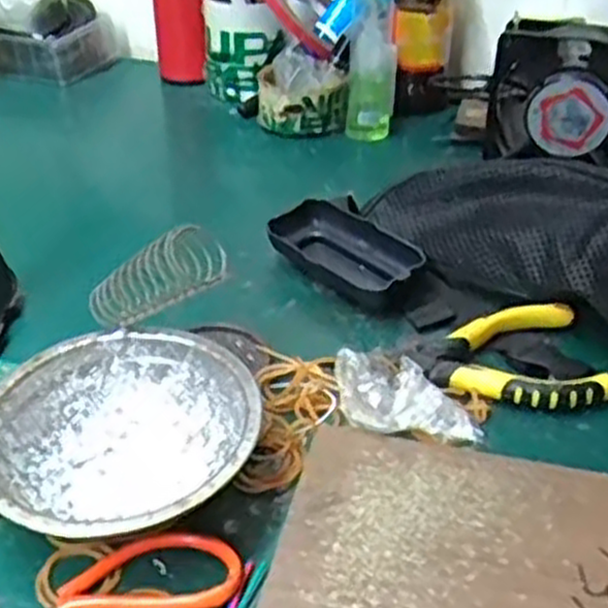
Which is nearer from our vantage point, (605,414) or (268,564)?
(268,564)

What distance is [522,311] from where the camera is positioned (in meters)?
0.477

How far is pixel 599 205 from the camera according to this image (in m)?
0.475

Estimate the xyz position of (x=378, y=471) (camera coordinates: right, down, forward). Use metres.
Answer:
(0.035, 0.080, 0.390)

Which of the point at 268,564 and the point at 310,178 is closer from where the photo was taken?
the point at 268,564

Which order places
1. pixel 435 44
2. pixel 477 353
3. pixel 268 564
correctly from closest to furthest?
pixel 268 564 → pixel 477 353 → pixel 435 44

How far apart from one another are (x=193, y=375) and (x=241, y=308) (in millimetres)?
102

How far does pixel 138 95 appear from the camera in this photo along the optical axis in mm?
861

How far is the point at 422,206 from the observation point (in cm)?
52.8

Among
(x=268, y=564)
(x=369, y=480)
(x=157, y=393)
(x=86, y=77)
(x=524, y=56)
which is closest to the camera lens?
(x=268, y=564)

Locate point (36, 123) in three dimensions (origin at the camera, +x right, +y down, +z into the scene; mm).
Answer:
(-289, -195, 871)

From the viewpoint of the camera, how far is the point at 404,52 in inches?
28.95

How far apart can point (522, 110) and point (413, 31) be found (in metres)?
0.149

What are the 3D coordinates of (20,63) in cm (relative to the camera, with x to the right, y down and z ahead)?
(-29.6, -25.0, 83.7)

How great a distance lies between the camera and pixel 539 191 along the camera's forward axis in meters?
0.493

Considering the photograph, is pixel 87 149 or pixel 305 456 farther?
pixel 87 149

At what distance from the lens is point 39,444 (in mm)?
397

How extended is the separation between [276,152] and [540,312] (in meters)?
0.371

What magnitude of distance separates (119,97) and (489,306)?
1.689ft

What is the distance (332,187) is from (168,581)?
0.473m

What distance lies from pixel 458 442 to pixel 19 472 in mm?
213

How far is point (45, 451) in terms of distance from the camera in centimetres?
39.7

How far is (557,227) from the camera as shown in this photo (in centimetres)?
47.6
